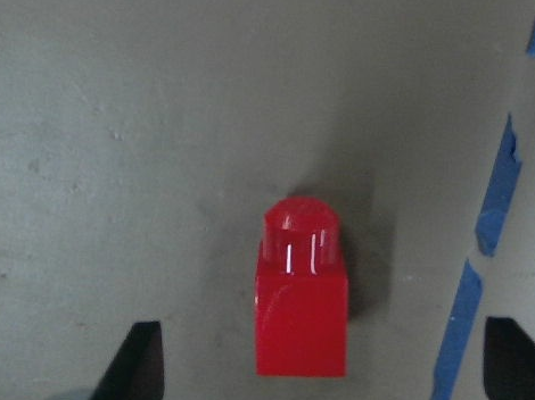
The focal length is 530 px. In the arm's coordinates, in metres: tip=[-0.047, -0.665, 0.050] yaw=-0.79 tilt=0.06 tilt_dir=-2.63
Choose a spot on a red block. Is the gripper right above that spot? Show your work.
Red block: at (299, 271)
Spot straight below the gripper: (318, 309)
Offset right in the image ≈ -0.006 m
Offset up in the image ≈ 0.012 m
Image right, in the arm's axes = (cos(yaw), sin(yaw)) = (cos(-0.79), sin(-0.79)) = (0.704, -0.710)
Image up, in the arm's axes = (-sin(yaw), cos(yaw)) = (0.710, 0.704)
Move = offset right * image right + offset up * image up = -0.006 * (0.704, -0.710) + 0.012 * (0.710, 0.704) = (0.004, 0.013) m
Target = tip + move = (-0.047, -0.665) + (0.004, 0.013) = (-0.043, -0.652) m
Length of the move = sqrt(0.004^2 + 0.013^2) = 0.014 m
Lined up (within 0.02 m)? 0.014 < 0.02, so yes
